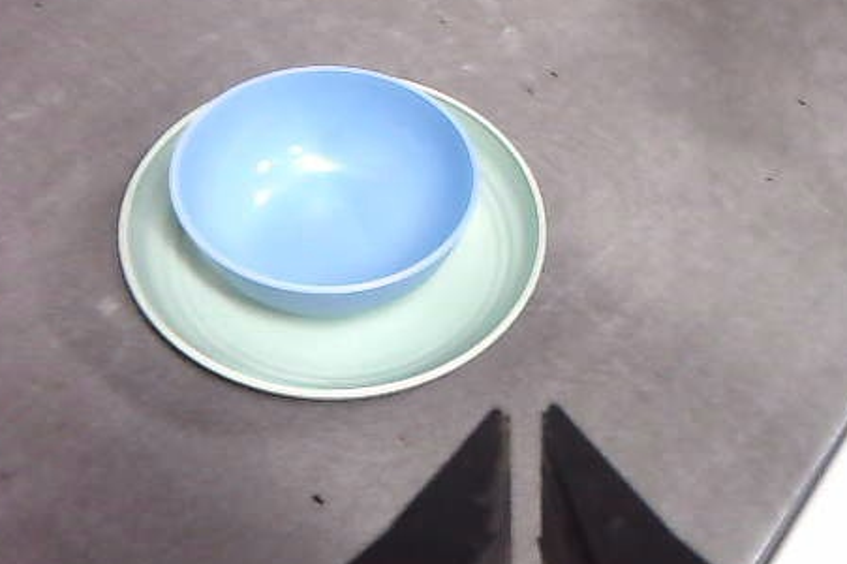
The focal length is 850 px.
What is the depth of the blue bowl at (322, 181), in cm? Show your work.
Real size ≈ 13.3 cm
Edges: (230, 90), (420, 281)
Apparent size = sqrt((420 - 230)^2 + (281 - 90)^2) = 269 px
Distance from the camera = focal length * real size / apparent size = 850 * 13.3 / 269 = 42.0 cm
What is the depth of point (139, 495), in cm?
34.5
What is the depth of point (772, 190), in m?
0.509
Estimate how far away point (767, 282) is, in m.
0.464
